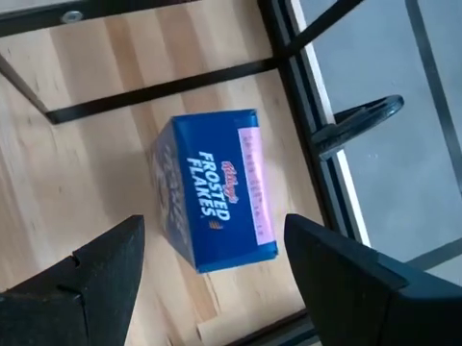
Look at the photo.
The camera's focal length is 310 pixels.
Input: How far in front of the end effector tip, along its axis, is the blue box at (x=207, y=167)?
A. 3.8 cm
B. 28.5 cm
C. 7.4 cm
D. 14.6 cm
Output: A
